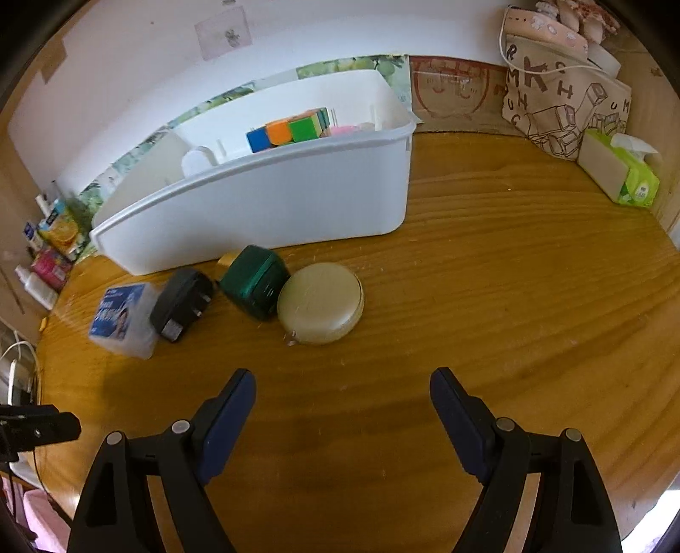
Q: From the camera's point of view, is the spot at [531, 374] or the white bin at [272, 204] farther away?
A: the white bin at [272, 204]
Q: please estimate depth for the round cream tin at [321, 302]
Report lengths in metres. No need to be exact.
A: 0.15 m
Q: Out of the spot at [394, 418] and the blue label at [121, 317], which one is the farther away?
A: the blue label at [121, 317]
